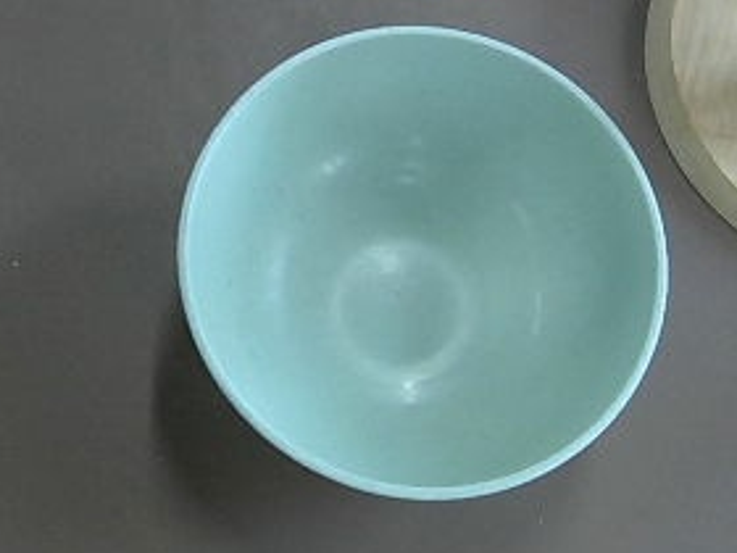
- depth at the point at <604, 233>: 0.353 m
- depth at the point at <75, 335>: 0.372 m
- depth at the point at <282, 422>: 0.325 m
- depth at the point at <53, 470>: 0.360 m
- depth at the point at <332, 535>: 0.365 m
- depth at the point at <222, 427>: 0.370 m
